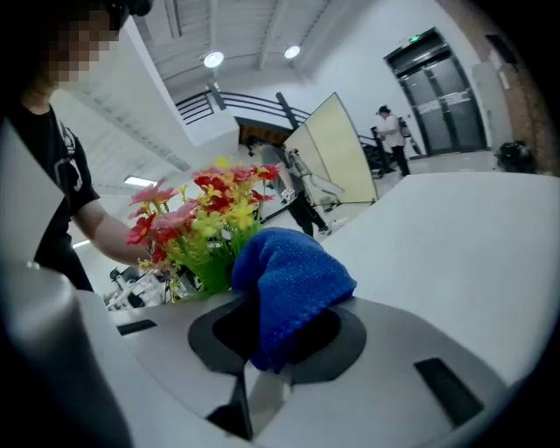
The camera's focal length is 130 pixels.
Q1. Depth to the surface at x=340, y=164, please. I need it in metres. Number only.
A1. 2.11

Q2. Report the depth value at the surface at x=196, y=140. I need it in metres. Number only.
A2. 2.36

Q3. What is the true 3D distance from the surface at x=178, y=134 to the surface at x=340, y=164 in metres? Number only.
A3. 2.91

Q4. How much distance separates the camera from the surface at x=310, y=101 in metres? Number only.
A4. 4.00

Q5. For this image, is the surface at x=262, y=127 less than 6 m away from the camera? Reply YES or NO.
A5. YES

